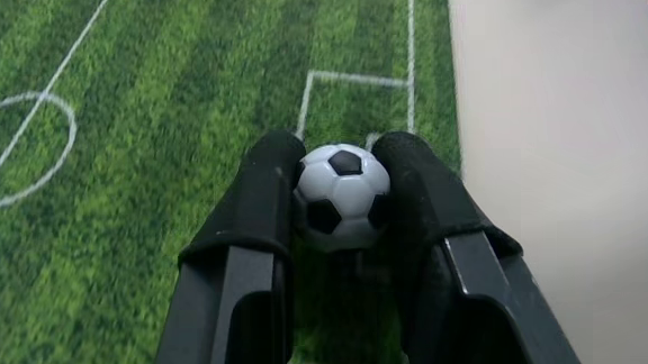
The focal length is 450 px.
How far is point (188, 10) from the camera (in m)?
0.161
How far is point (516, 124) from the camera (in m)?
0.124
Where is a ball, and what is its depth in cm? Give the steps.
Location: (343, 183)
Opposite edges: (342, 144), (342, 249)
Size in the image = 249 − 144 = 105 px
Actual size ≈ 2.1 cm
Distance from the camera = focal length × actual size / size in the image = 450 × 2.1 / 105 = 9.0 cm
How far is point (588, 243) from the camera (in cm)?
10.4
